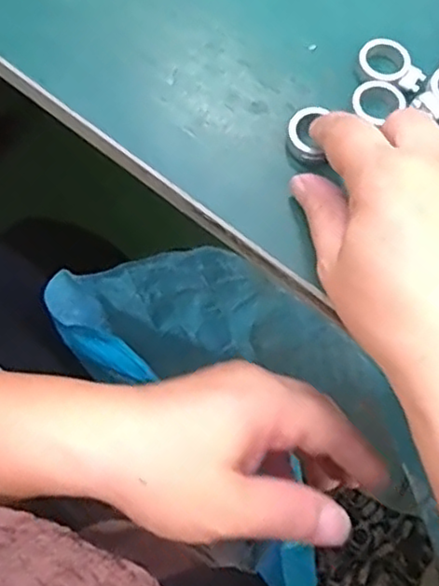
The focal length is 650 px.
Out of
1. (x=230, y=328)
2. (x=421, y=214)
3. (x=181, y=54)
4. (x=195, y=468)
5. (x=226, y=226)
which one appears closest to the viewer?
(x=421, y=214)

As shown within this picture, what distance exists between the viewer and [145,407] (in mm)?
265

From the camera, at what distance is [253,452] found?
26.6 cm

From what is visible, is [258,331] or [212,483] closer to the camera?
[212,483]

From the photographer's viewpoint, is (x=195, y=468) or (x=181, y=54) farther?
(x=181, y=54)

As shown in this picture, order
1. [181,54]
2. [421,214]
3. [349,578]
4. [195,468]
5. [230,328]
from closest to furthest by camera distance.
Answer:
[421,214], [195,468], [181,54], [230,328], [349,578]

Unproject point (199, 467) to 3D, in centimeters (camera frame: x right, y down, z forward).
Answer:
(-0.7, 6.4, 25.6)

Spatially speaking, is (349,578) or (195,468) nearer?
(195,468)

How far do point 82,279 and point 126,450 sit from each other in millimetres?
209

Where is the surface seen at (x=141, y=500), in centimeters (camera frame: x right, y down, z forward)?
(-2.9, 7.5, 25.5)

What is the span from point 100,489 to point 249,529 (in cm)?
5.9

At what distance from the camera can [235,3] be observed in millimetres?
339

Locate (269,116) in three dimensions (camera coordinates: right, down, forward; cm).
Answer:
(2.5, -8.7, 31.2)

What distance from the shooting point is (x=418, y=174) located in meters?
0.225

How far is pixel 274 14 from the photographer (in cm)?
33.3

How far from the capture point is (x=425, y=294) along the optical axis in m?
0.217

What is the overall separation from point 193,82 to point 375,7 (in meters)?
0.107

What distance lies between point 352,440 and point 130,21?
0.791 ft

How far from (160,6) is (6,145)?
0.822m

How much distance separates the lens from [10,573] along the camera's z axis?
0.221 m

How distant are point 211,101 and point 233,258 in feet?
0.414

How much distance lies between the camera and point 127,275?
0.433 metres

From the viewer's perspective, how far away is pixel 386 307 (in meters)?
0.223
